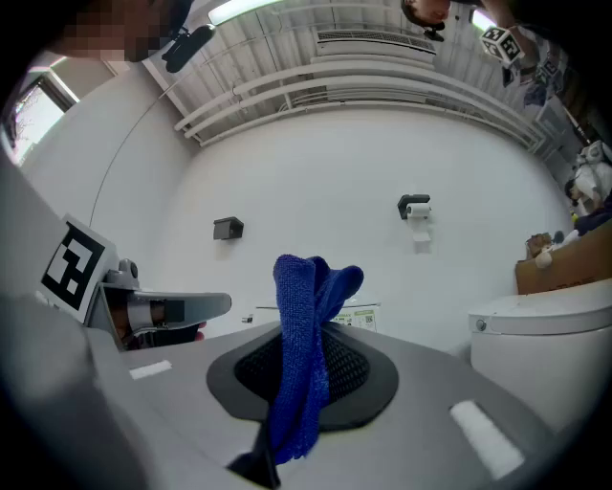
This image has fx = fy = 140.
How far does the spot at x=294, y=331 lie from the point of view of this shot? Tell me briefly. It's roughly 8.1 centimeters from the lens.
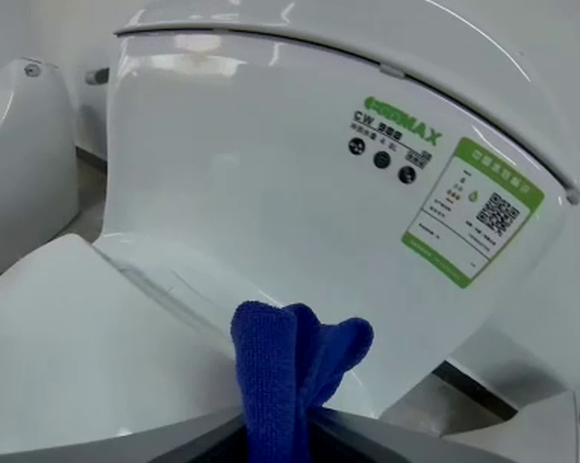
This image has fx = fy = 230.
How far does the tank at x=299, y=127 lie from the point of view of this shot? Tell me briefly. It's roughly 13.7 centimeters from the lens.
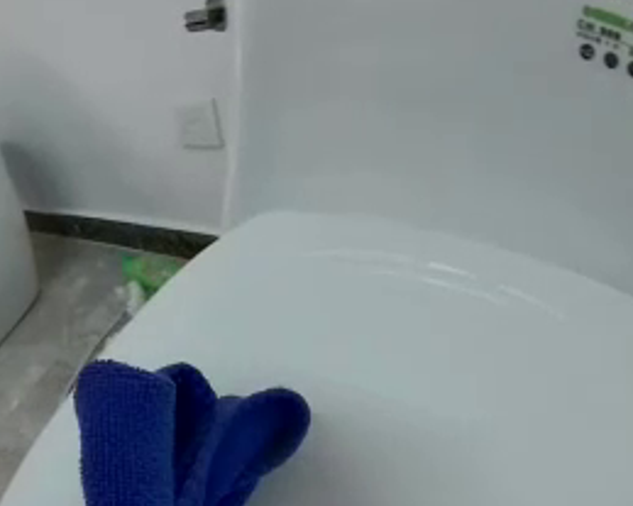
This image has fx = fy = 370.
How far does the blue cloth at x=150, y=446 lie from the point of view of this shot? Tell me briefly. It's roughly 7.1 centimeters from the lens.
